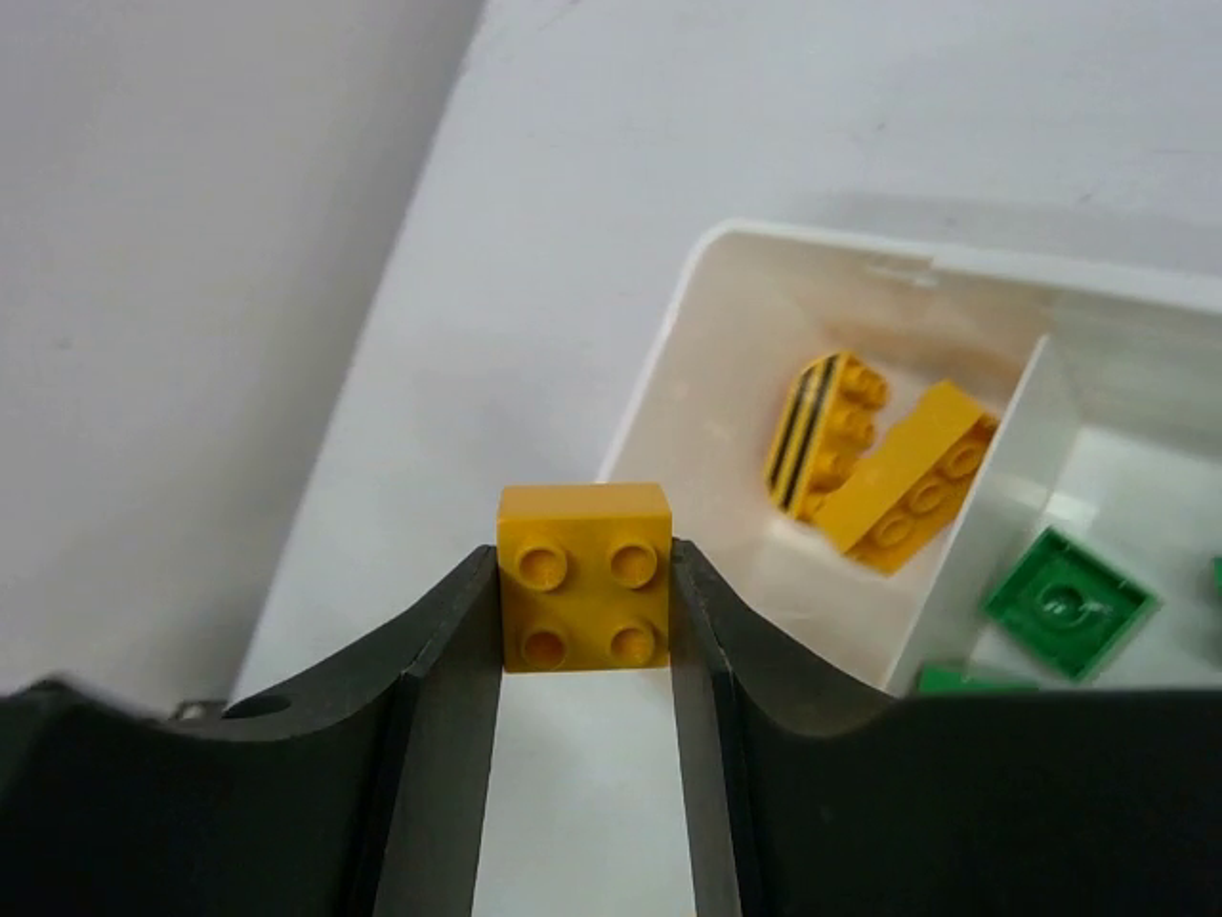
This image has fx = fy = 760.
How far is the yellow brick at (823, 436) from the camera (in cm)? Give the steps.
Physical span ≈ 6.1 cm
Opposite edges: (796, 519), (851, 354)
Apparent span = √((851 - 796)² + (519 - 354)²) = 174 px
Distance from the camera = focal length × physical span / apparent span = 760 × 6.1 / 174 = 26.6 cm
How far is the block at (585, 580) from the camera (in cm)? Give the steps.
Physical span ≈ 3.4 cm
Opposite edges: (582, 486), (588, 670)
Apparent span = √((588 - 582)² + (670 - 486)²) = 184 px
Distance from the camera = focal length × physical span / apparent span = 760 × 3.4 / 184 = 14.0 cm
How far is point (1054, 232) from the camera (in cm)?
25.8
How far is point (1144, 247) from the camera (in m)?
0.239
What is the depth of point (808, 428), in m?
0.267
